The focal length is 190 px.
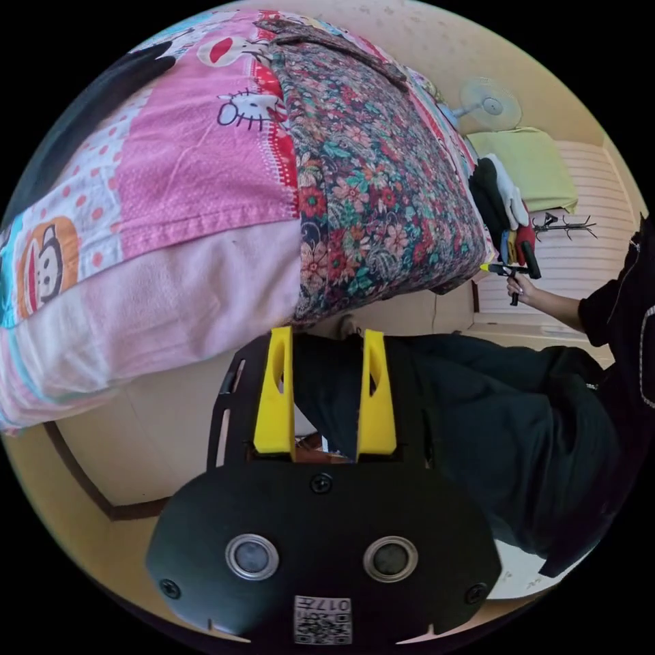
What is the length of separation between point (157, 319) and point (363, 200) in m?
0.172

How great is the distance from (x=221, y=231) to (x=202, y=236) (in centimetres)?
1.1

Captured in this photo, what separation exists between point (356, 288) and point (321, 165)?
109 mm

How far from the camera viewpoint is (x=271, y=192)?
0.333ft

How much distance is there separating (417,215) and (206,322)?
0.228m

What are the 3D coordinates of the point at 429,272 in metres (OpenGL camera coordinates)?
(0.140, 0.085, -0.240)

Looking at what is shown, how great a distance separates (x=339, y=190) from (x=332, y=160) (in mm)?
32

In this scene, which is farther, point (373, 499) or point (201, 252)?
point (201, 252)

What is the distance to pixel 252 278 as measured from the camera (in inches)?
4.48

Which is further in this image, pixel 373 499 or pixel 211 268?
pixel 211 268

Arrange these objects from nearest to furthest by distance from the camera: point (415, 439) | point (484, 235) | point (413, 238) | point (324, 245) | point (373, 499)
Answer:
point (373, 499) → point (415, 439) → point (324, 245) → point (413, 238) → point (484, 235)

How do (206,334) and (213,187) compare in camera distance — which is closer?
(213,187)

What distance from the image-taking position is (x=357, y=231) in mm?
143

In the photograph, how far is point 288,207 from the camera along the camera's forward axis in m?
0.111

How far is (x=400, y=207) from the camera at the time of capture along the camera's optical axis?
16.3cm

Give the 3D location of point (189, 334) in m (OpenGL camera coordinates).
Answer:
(-0.090, -0.001, -0.105)

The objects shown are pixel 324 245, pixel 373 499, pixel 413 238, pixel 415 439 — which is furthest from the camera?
pixel 413 238

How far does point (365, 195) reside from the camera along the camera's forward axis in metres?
0.137

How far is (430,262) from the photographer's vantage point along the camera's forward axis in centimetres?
22.2

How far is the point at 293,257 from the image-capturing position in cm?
12.6

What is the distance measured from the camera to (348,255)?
14.6 cm

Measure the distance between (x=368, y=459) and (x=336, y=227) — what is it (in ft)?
0.470

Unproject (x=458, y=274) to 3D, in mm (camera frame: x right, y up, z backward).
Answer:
(278, 128, -351)
